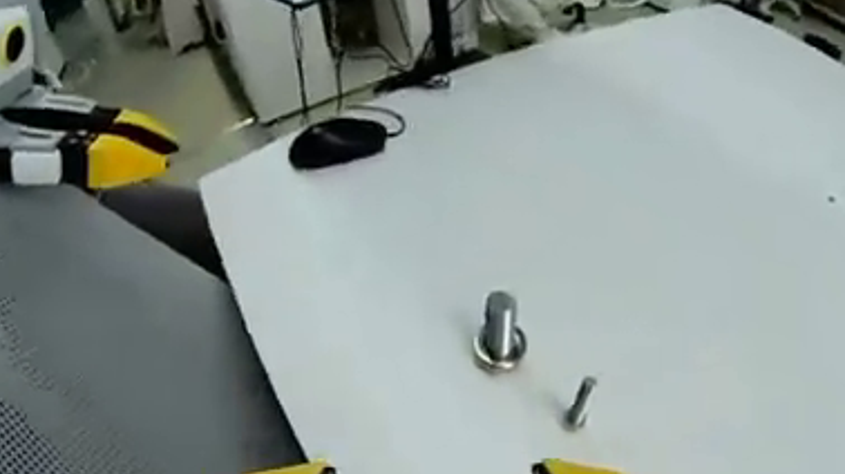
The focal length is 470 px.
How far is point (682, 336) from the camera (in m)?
0.318
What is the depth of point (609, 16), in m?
2.603
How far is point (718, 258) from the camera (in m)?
0.362
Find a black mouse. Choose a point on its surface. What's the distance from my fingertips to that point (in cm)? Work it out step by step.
Where the fingertips would meet: at (453, 453), depth: about 12.8 cm
Black mouse: at (343, 139), depth: about 50.3 cm
Forward = object depth - fingertip depth = 50.3 - 12.8 = 37.5 cm
Right of the fingertips: about -8.9 cm
Down from the fingertips: about -18.9 cm
Distance = sqrt(forward^2 + right^2 + down^2) = sqrt(37.5^2 + (-8.9)^2 + (-18.9)^2) = 42.9 cm
